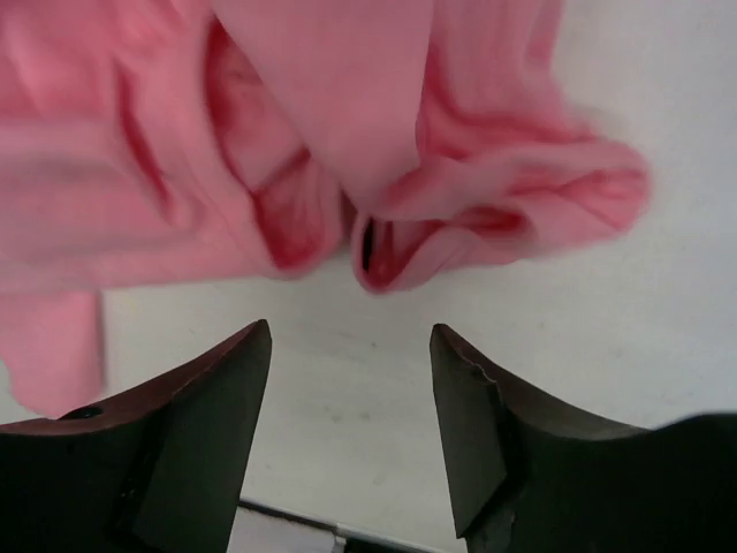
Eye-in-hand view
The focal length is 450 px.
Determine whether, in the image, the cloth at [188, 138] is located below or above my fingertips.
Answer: Above
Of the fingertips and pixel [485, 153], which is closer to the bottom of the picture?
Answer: The fingertips
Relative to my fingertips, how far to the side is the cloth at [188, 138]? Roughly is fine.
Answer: Left 5 centimetres
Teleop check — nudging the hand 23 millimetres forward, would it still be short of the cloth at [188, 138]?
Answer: Yep
